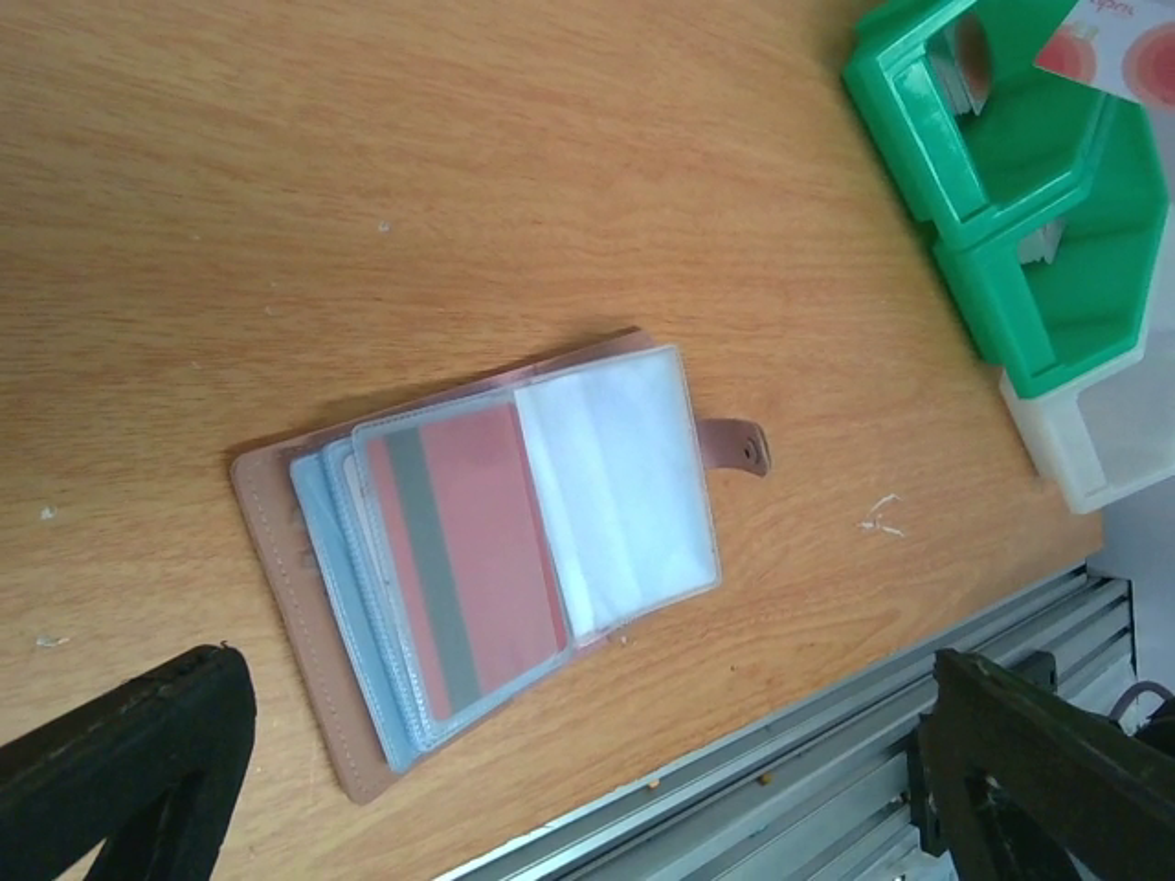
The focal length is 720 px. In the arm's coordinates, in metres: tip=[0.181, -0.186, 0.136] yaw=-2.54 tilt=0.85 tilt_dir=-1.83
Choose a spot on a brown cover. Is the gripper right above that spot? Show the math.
Brown cover: at (294, 606)
Going straight down, the gripper lands at: (281, 581)
Error right in the image ≈ 0.004 m
Error up in the image ≈ -0.006 m
Image right, in the arm's axes = (cos(yaw), sin(yaw)) = (cos(-2.54), sin(-2.54)) = (-0.824, -0.566)
Image up, in the arm's axes = (-sin(yaw), cos(yaw)) = (0.566, -0.824)
Move = error right × image right + error up × image up = 0.004 × (-0.824, -0.566) + (-0.006) × (0.566, -0.824) = (-0.007, 0.003) m
New position = tip + move = (0.181, -0.186) + (-0.007, 0.003) = (0.174, -0.183) m
Length of the move = √((-0.007)² + 0.003²) = 0.008 m
Lined up (within 0.02 m)? 0.008 < 0.02, so yes
